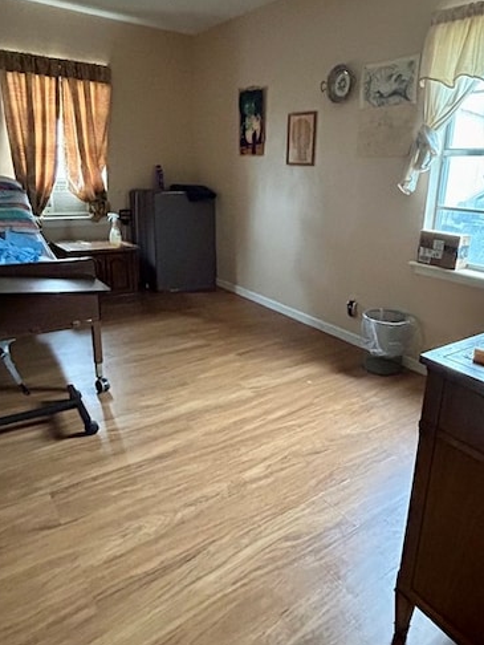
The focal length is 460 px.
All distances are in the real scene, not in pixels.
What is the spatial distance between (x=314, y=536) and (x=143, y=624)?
605 millimetres

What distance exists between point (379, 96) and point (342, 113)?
35cm

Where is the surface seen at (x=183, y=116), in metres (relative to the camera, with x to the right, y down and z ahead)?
(-0.60, -2.23, 4.80)

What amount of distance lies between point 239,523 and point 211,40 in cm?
435

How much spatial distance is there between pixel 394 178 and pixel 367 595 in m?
2.36

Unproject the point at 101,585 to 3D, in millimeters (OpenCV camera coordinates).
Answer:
(-420, 797, 1533)

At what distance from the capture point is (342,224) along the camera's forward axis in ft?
10.9

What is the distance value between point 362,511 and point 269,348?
64.9 inches

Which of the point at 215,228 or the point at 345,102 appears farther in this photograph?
the point at 215,228

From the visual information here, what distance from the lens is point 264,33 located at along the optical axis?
3.65m

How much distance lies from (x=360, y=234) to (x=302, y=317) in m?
0.96

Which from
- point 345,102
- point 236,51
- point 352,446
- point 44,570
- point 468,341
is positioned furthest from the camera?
point 236,51

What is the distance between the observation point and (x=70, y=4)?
12.8ft

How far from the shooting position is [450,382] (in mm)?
1049

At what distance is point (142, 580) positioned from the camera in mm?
1544

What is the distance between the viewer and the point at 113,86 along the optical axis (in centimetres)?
436

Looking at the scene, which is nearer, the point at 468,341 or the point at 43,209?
the point at 468,341

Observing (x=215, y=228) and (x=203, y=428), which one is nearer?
(x=203, y=428)

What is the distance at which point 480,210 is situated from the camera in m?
2.47

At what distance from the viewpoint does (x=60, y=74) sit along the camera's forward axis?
4044 millimetres

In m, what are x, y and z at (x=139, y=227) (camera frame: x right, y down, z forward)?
(-1.01, -0.99, 4.68)

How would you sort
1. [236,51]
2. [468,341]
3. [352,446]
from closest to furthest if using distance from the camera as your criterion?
[468,341] < [352,446] < [236,51]

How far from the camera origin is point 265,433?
2.29 m
